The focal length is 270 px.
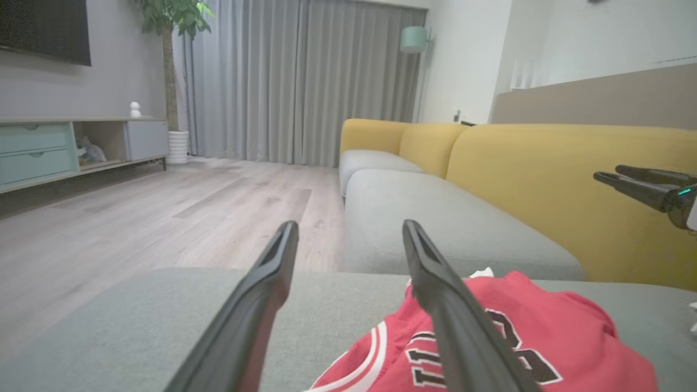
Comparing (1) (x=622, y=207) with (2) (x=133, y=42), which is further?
(2) (x=133, y=42)

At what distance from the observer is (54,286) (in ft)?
2.736

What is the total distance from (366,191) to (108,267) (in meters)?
1.019

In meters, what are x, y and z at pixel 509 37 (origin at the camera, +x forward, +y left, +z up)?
(1.594, -0.993, 1.052)

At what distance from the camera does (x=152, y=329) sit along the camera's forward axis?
27.3 cm

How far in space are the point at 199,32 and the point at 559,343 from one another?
4094mm

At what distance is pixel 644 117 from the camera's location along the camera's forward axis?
83.4cm

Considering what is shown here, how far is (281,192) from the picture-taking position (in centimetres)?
216.0

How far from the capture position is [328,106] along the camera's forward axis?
133.85 inches

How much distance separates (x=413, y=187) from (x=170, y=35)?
2.917 m

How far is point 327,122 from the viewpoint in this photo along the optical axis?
11.328 feet

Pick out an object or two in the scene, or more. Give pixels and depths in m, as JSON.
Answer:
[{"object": "potted plant", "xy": [170, 80], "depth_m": 2.597}, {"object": "jersey", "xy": [550, 337], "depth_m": 0.252}, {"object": "low TV cabinet", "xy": [54, 147], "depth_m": 1.438}]

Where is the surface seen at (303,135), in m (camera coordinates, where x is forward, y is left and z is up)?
(3.482, 0.589, 0.947)

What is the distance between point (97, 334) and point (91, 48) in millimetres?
2748

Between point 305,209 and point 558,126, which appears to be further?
point 305,209

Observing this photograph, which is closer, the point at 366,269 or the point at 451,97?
the point at 366,269

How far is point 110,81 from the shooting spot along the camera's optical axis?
214.4 cm

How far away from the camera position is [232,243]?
1251 millimetres
